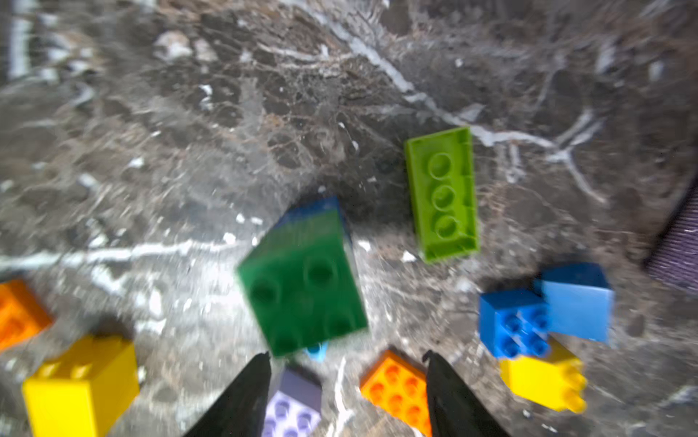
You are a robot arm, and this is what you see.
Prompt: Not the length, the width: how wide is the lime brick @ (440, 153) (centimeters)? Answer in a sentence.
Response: The lime brick @ (440, 153) is roughly 3 centimeters across.

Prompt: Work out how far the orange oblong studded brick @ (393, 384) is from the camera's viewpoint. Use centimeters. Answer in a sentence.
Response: The camera sees the orange oblong studded brick @ (393, 384) at a depth of 16 centimeters.

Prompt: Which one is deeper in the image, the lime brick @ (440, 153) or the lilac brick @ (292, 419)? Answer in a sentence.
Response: Between the lilac brick @ (292, 419) and the lime brick @ (440, 153), the greater distance from the camera belongs to the lilac brick.

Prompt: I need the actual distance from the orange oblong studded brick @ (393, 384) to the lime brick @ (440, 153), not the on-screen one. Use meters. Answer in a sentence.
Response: The distance of the orange oblong studded brick @ (393, 384) from the lime brick @ (440, 153) is about 0.14 meters.

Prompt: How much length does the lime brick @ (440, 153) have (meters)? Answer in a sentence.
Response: Measured along its longest side, the lime brick @ (440, 153) is about 0.06 meters.

